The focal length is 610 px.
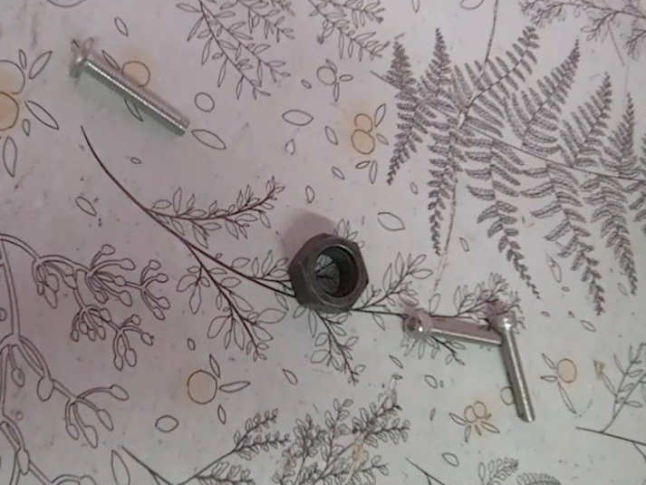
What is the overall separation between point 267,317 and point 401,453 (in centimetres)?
5.9

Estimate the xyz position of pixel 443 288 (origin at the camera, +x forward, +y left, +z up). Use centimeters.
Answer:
(21.5, -3.9, -1.5)

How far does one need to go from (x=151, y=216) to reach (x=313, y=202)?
5.3 centimetres

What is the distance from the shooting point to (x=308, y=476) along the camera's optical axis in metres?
0.184

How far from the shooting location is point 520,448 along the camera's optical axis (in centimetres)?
21.8

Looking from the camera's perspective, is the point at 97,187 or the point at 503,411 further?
the point at 503,411

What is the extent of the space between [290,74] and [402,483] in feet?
0.417

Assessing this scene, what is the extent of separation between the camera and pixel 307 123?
0.663 ft

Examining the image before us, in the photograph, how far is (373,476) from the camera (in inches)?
7.60

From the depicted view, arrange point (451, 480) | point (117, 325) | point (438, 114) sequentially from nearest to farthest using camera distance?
point (117, 325)
point (451, 480)
point (438, 114)

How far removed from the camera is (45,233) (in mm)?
161

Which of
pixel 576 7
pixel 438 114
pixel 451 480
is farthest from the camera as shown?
pixel 576 7

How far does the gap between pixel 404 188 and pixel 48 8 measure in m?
0.127

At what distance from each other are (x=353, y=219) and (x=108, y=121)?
84mm

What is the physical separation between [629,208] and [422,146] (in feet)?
0.309

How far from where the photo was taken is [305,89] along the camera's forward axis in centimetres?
20.4

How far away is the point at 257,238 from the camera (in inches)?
7.40

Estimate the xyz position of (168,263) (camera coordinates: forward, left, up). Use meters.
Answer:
(0.175, 0.046, -0.006)

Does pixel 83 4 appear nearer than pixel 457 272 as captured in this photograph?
Yes

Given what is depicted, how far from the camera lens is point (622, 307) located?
248mm

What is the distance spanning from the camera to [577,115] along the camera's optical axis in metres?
0.255

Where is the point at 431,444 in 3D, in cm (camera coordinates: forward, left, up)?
(20.3, -3.3, -6.0)

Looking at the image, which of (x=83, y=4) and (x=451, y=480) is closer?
(x=83, y=4)
